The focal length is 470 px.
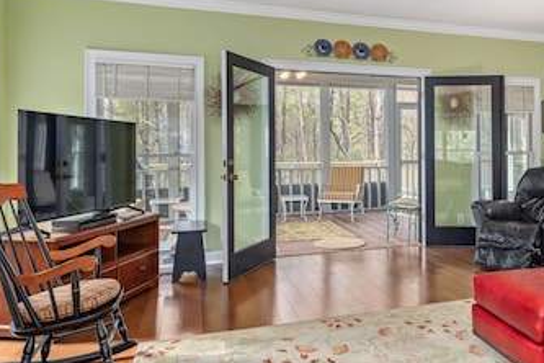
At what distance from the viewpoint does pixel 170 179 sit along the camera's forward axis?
4.79 metres

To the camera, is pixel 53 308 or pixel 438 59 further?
pixel 438 59

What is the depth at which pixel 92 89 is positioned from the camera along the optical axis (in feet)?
14.9

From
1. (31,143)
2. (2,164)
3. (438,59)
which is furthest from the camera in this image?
(438,59)

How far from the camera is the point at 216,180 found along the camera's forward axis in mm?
4810

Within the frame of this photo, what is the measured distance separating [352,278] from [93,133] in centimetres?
238

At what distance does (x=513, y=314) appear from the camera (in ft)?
7.38

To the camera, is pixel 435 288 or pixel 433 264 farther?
pixel 433 264

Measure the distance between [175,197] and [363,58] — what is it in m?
2.46

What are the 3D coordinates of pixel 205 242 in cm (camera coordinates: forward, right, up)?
(487, -61, -59)

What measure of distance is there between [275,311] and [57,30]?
3114mm

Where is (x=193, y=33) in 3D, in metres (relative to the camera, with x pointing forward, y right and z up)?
(4.72, -0.73, 1.45)

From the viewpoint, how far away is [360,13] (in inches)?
194

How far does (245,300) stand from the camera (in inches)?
147

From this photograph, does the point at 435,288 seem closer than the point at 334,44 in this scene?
Yes

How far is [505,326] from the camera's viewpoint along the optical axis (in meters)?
2.36

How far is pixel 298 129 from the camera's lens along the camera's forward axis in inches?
327

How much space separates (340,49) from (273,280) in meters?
2.52

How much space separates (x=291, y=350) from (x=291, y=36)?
130 inches

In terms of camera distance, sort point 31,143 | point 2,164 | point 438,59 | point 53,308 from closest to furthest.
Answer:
point 53,308, point 31,143, point 2,164, point 438,59

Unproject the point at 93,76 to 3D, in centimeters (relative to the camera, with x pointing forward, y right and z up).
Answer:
(454, -155, 96)

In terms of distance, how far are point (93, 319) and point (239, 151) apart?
226cm

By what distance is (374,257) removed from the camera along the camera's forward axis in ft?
16.2
